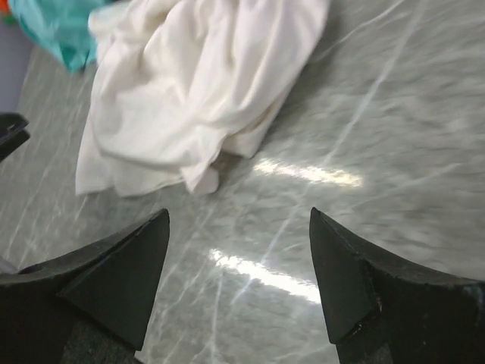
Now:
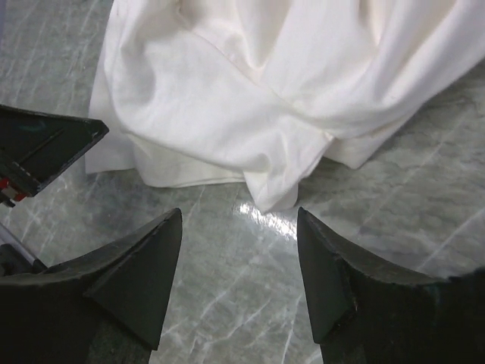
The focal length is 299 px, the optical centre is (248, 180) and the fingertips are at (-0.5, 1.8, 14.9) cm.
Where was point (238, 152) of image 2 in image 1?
[173, 153]
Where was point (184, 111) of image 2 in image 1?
[141, 133]
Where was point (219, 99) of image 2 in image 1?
[162, 123]
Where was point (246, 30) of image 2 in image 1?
[177, 80]
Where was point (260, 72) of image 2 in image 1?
[187, 104]
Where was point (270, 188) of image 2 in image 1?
[194, 174]
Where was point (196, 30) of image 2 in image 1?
[149, 84]
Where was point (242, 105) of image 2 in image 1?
[174, 123]
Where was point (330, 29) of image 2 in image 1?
[214, 72]
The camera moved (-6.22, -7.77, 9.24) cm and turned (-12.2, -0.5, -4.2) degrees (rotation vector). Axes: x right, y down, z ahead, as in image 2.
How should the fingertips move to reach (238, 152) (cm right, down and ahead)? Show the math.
Same point in image 1: (173, 153)
Lens distortion: small
With the camera's turn undone = (173, 153) rotated by (12.2, 0.5, 4.2) degrees = (177, 81)
Disparity in y = 81 - 152 = -71 px
Pixels from centre = 81 - 180 = -99 px
Depth = (focal length * move down - pixels from centre * move ahead) / disparity = (299 * (-7.77) - (-99) * 9.24) / (-71) = (-2323.23 - (-914.76)) / (-71) = -1408.47 / (-71) = 19.8 cm
Right of the camera = (x - centre x) * depth / focal length = (238 - 248) * 19.8 / 299 = -0.7 cm
Down from the camera = (y - centre y) * depth / focal length = (152 - 180) * 19.8 / 299 = -1.9 cm
Offset = (right, down, depth) - fingertips = (-0.7, -1.9, 19.8) - (-0.5, 1.8, 14.9) = (-0.2, -3.7, 4.9) cm
If I closed now, would that point be between the fingertips? no
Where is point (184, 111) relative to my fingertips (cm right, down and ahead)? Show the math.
Same point in image 1: (141, 133)
Lens distortion: small
With the camera's turn undone = (141, 133) rotated by (12.2, 0.5, 4.2) degrees = (144, 56)
Disparity in y = 56 - 111 = -55 px
Pixels from centre = 56 - 180 = -124 px
Depth = (focal length * move down - pixels from centre * move ahead) / disparity = (299 * (-7.77) - (-124) * 9.24) / (-55) = (-2323.23 - (-1145.76)) / (-55) = -1177.47 / (-55) = 21.4 cm
Right of the camera = (x - centre x) * depth / focal length = (184 - 248) * 21.4 / 299 = -4.6 cm
Down from the camera = (y - centre y) * depth / focal length = (111 - 180) * 21.4 / 299 = -4.9 cm
Offset = (right, down, depth) - fingertips = (-4.6, -4.9, 21.4) - (-0.5, 1.8, 14.9) = (-4.1, -6.7, 6.5) cm
If I closed now, would that point be between the fingertips? no
